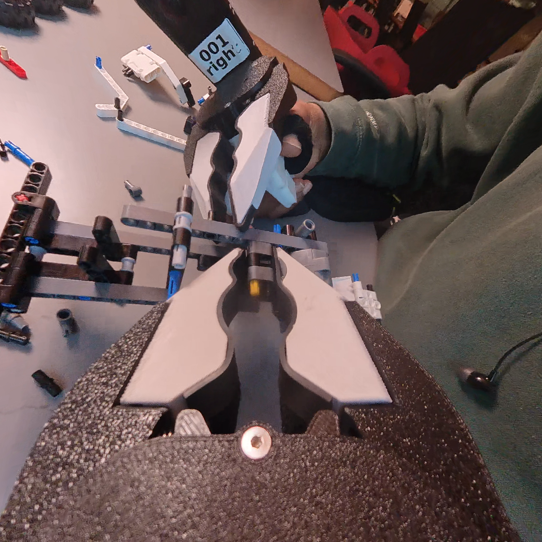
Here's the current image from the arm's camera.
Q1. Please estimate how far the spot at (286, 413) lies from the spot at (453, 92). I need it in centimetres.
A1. Measured in 3D, the distance from the spot at (286, 413) to the spot at (453, 92) is 41.5 centimetres.

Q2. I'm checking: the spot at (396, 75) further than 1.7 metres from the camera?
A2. no

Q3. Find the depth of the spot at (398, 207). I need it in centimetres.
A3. The range from the camera to the spot at (398, 207) is 43.2 centimetres.

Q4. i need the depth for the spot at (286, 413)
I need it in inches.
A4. The distance from the camera to the spot at (286, 413) is 7.0 inches.

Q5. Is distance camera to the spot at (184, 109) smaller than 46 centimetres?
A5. yes

